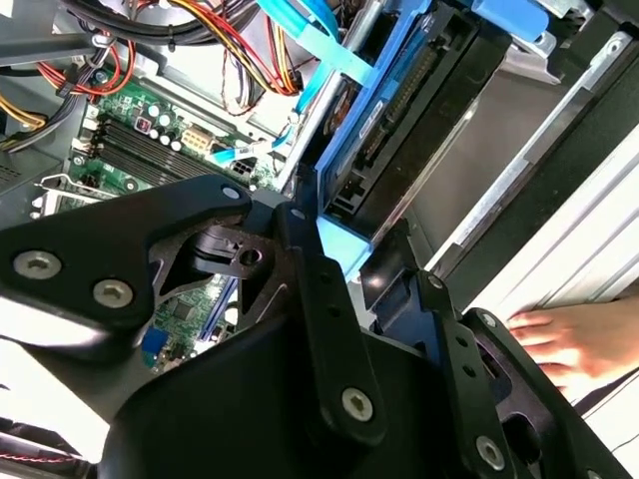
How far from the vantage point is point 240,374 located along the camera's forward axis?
0.067 m

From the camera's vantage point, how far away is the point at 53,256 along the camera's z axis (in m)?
0.065

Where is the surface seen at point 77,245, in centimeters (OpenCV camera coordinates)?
(-4.3, 0.1, 6.9)

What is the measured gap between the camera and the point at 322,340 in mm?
73

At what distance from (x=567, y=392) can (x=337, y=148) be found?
0.390m

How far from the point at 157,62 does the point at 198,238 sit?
251mm

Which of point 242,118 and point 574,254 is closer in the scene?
point 242,118

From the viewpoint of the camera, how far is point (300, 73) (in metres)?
0.286

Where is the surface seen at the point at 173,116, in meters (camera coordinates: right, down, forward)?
(-0.112, -0.094, 0.304)

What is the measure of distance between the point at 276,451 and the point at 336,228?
88 millimetres

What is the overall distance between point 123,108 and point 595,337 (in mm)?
465

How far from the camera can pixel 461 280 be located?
0.182 m

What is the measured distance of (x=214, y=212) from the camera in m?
0.097

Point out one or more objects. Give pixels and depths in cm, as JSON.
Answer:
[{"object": "disk", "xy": [399, 131], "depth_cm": 13.3}]

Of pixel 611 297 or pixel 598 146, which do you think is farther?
pixel 611 297

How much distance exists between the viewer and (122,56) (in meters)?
0.287

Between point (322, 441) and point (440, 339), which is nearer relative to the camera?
point (322, 441)

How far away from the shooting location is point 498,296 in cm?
40.5
